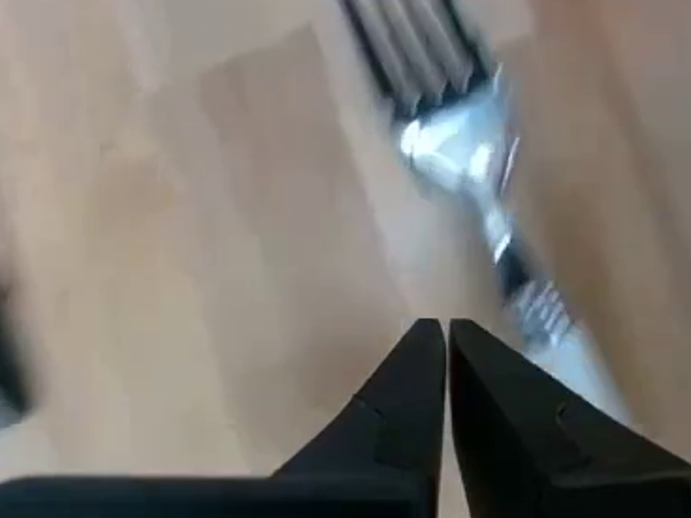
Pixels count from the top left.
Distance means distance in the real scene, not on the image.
distance the point at (191, 445) and the point at (379, 294)
About 5.9 centimetres.
How far from the camera would you say the point at (311, 334) is?
Around 13.9 centimetres.
The point at (379, 294) and the point at (49, 428): which of them is farther from the lens?
That's the point at (49, 428).
Compute the norm of the vector from the point at (311, 334) to the point at (360, 300).
It comes to 1.4 centimetres.
Estimate depth: the point at (194, 44).
The depth is 14.4 centimetres.
How far from the camera would you say the point at (321, 206) is?
It's roughly 13.6 centimetres from the lens.
Calculate the distance from the point at (194, 44) to the point at (321, 206).
Roughly 4.9 centimetres.
From the camera, how far is the point at (191, 445)?
14.9 centimetres from the camera.
